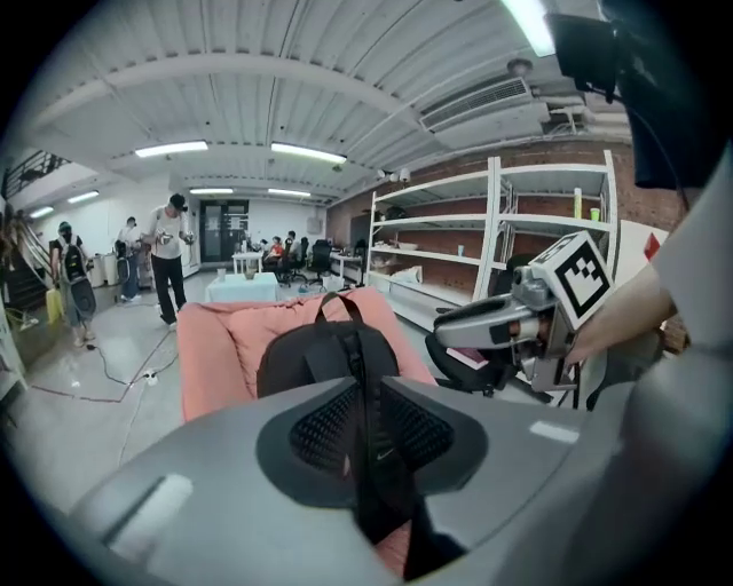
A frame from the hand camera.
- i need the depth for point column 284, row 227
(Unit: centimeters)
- Roughly 551.6 cm from the viewpoint.
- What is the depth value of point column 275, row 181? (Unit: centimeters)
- Its depth is about 433.0 cm.
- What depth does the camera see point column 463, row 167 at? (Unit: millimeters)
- Close to 1997 mm.
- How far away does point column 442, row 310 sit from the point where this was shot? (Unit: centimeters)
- Maybe 122.4 cm.
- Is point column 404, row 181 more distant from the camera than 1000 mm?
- yes
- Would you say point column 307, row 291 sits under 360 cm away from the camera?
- yes
